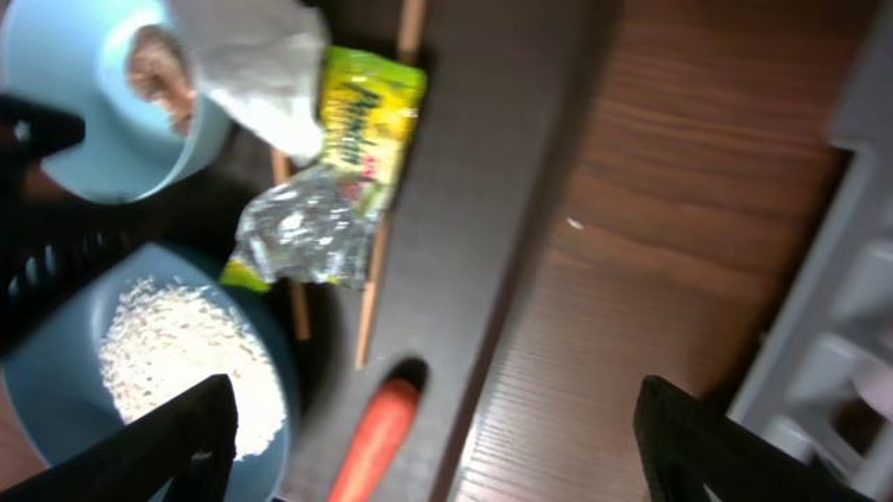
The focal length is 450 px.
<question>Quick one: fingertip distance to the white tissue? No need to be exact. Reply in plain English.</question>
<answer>Straight-line range from the fingertips to the white tissue: 8 inches.</answer>
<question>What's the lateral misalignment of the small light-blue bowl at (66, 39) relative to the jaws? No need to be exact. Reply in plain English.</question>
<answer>Seen from the wrist camera, the small light-blue bowl at (66, 39) is offset from the fingertips by 8 inches left.</answer>
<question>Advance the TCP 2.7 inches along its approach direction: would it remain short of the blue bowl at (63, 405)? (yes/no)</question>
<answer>Yes.</answer>
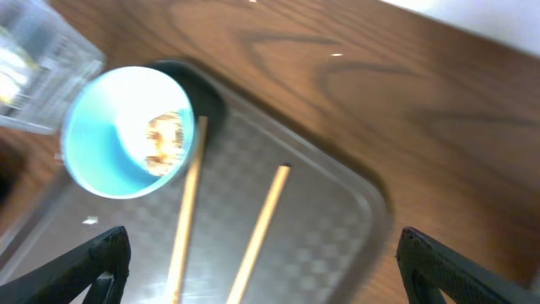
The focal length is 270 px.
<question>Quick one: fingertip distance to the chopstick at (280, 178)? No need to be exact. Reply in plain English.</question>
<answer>Straight-line range from the fingertips to the chopstick at (280, 178): 7 inches.</answer>
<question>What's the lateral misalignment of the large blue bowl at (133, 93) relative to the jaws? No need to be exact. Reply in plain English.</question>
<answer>Seen from the wrist camera, the large blue bowl is offset from the fingertips by 5 inches left.</answer>
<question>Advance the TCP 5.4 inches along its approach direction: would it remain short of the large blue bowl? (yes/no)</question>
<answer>Yes.</answer>
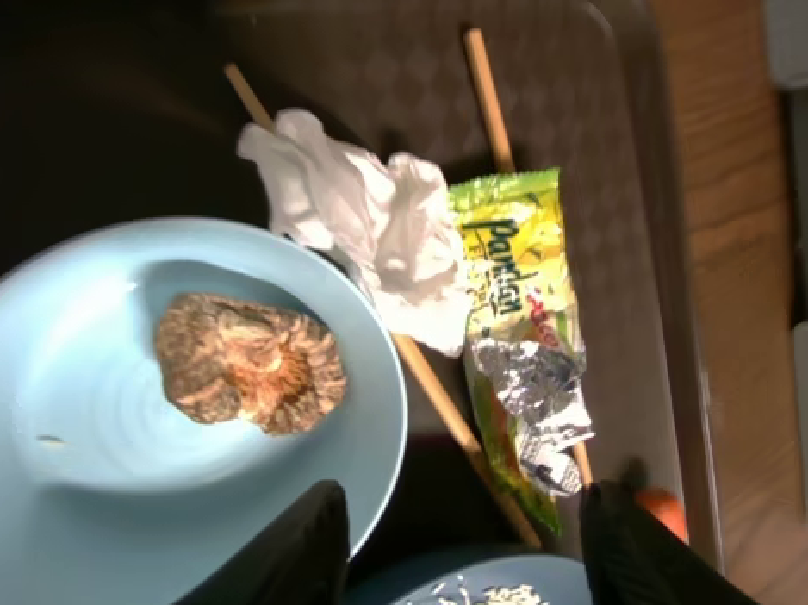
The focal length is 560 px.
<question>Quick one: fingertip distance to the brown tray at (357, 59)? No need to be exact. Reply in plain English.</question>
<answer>Straight-line range from the fingertips to the brown tray at (357, 59): 7 inches.</answer>
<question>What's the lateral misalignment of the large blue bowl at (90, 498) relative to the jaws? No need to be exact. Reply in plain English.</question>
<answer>Seen from the wrist camera, the large blue bowl at (90, 498) is offset from the fingertips by 5 inches left.</answer>
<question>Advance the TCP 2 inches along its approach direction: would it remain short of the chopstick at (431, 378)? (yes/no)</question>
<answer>Yes.</answer>
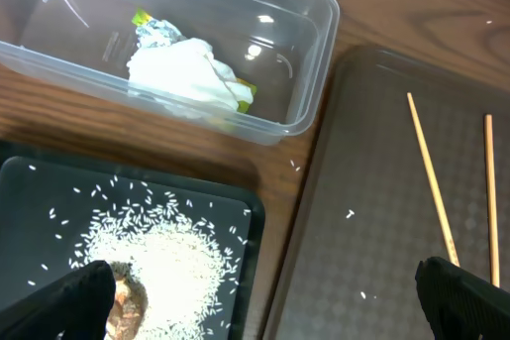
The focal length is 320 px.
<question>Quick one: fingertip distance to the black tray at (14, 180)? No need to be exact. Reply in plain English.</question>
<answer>Straight-line range from the fingertips to the black tray at (14, 180): 13 inches.</answer>
